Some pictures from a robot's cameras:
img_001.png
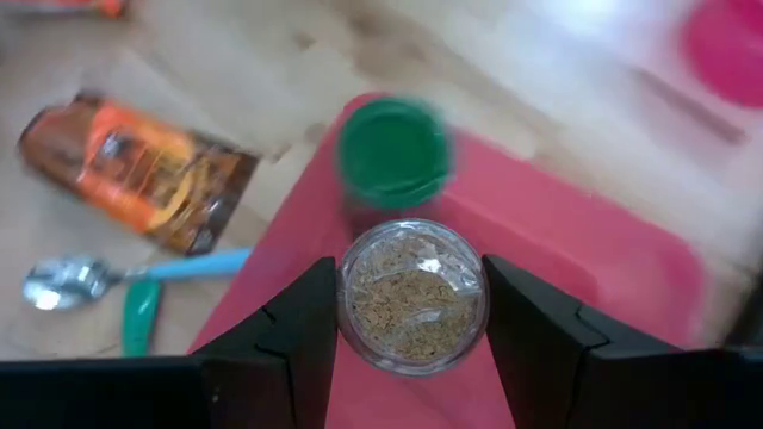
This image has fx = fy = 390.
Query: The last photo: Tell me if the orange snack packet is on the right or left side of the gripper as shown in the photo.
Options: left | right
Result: left
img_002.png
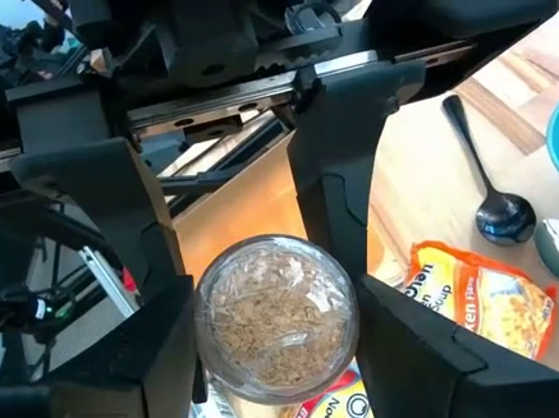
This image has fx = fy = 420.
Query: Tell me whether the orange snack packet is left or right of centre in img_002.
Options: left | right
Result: right
